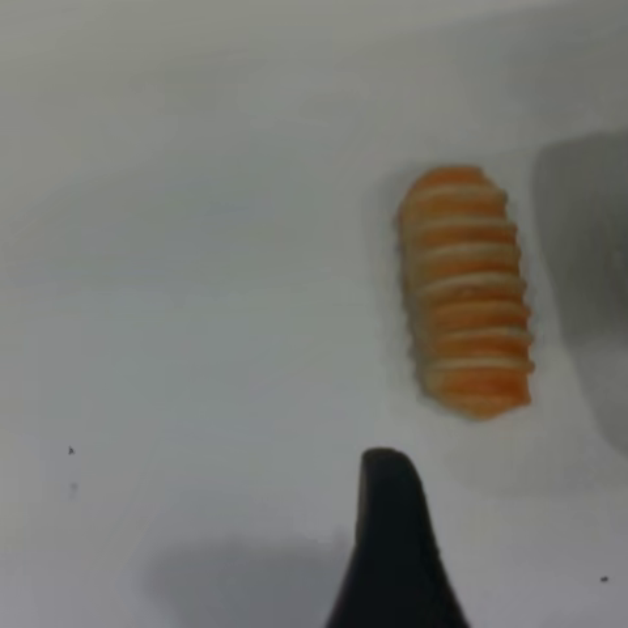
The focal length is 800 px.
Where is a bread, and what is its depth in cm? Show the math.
Location: (462, 280)
Edges: (447, 168), (485, 417)
Span in pixels = sqrt((485 - 447)**2 + (417 - 168)**2) = 252 px
Actual span ~ 14.6 cm
Distance from the camera = focal length * actual span / span in pixels = 800 * 14.6 / 252 = 46.3 cm
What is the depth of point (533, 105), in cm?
51.3
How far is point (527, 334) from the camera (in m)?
0.436
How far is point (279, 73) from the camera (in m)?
0.527
